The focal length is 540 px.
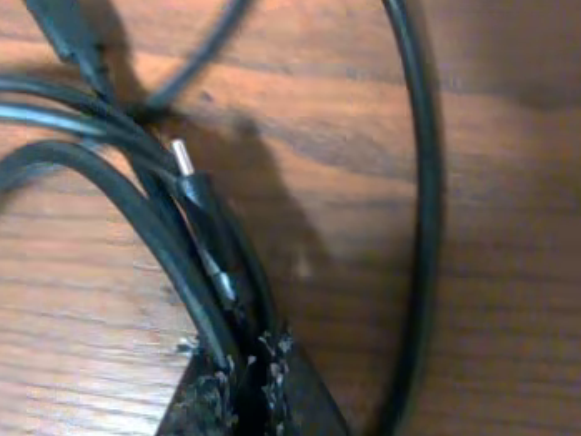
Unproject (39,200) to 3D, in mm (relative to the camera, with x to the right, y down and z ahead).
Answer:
(-60, -4, 124)

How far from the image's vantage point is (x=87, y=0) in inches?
5.17

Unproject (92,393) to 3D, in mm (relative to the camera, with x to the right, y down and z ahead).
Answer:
(-43, 38, 114)

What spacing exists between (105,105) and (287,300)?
60mm

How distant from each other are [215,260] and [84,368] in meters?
0.042

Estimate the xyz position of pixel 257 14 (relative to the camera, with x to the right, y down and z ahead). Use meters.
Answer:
(-0.008, -0.047, 0.124)

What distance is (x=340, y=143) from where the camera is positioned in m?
0.116

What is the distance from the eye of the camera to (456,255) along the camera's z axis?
10.9 centimetres

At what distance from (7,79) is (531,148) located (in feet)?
0.398

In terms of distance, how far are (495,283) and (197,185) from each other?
0.060 meters

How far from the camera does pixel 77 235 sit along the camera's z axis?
12.1 cm

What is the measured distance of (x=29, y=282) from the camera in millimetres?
121

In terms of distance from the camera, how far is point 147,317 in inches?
4.55

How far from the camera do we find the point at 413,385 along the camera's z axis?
10.6 centimetres

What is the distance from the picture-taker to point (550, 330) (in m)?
0.105

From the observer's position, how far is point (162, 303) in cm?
11.6

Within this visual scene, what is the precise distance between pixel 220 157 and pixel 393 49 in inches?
1.74

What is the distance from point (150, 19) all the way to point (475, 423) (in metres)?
0.112
